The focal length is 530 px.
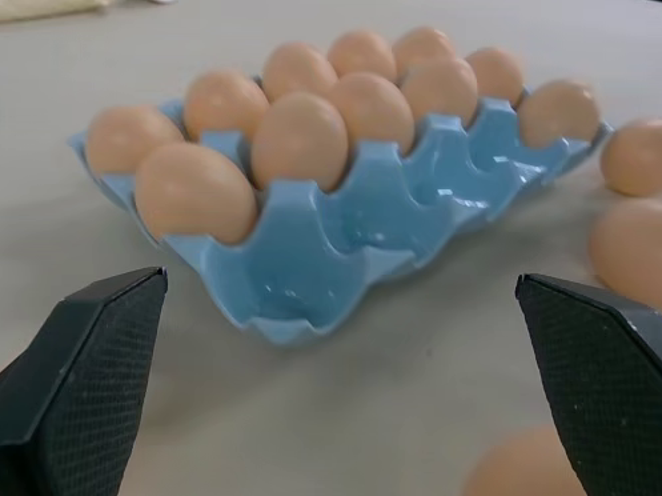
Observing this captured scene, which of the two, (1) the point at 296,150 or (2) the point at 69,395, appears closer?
(2) the point at 69,395

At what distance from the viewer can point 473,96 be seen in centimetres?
25.7

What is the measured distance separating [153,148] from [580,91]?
20.2 centimetres

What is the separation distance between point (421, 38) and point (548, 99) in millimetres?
76

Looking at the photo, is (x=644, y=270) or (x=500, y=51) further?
(x=500, y=51)

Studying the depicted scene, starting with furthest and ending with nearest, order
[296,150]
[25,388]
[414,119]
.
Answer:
[414,119] > [296,150] > [25,388]

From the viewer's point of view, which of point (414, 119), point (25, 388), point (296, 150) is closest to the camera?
point (25, 388)

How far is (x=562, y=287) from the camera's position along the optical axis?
91 mm

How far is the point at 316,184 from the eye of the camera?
193 mm

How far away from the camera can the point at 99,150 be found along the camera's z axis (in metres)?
0.191

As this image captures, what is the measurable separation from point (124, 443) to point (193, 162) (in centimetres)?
11.4

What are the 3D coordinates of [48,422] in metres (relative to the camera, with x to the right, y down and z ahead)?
(-0.032, 0.020, 0.057)

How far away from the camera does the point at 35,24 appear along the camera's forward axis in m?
0.392

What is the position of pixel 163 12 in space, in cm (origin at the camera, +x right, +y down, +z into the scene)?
(-14.6, -20.4, 44.9)

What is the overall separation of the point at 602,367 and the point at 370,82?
17.3cm

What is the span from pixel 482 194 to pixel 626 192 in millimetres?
104

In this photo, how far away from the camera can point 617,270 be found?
20.9cm

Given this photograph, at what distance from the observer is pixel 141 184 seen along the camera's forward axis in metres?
0.174

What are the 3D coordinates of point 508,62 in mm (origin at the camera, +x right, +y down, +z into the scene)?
(93, -99, 282)

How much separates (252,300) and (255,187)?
53 millimetres

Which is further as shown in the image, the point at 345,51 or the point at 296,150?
the point at 345,51

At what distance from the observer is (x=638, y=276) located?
20.4cm

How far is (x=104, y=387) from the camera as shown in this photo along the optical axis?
7.1 centimetres
